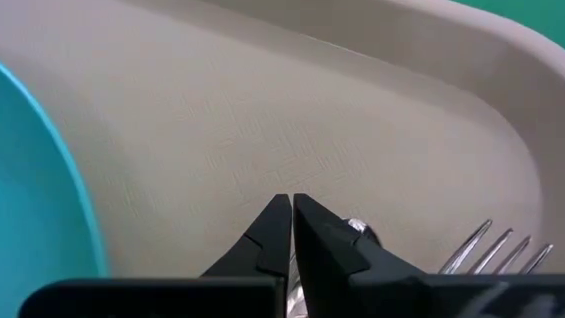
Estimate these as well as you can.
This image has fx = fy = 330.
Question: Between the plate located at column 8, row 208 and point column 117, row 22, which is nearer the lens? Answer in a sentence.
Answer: It looks like the plate located at column 8, row 208 is nearer.

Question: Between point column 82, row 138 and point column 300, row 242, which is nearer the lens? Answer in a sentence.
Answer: It looks like point column 300, row 242 is nearer.

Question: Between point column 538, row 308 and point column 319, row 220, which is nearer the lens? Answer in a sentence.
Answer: It looks like point column 538, row 308 is nearer.

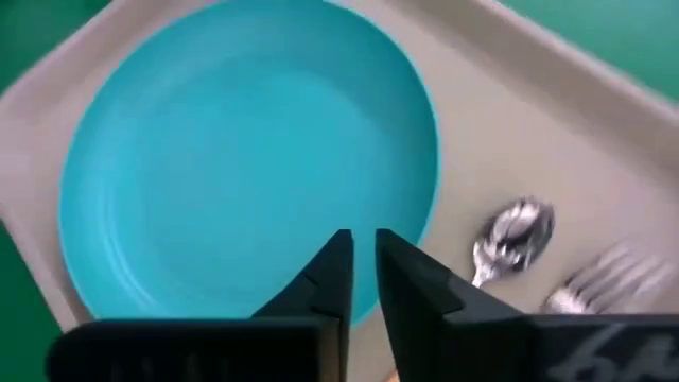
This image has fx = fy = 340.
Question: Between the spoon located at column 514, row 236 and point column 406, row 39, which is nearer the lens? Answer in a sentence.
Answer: It looks like the spoon located at column 514, row 236 is nearer.

